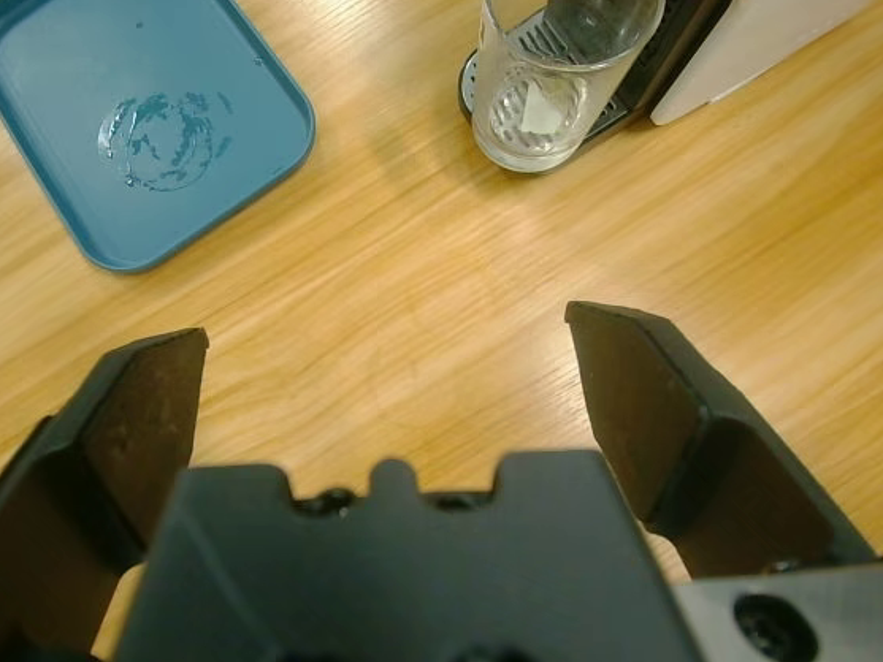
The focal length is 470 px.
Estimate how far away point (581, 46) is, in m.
0.260
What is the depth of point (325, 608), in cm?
4.4
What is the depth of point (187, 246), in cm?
29.8
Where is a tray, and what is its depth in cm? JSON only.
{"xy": [152, 114], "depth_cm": 30.9}
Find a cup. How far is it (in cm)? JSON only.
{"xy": [569, 16], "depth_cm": 25.0}
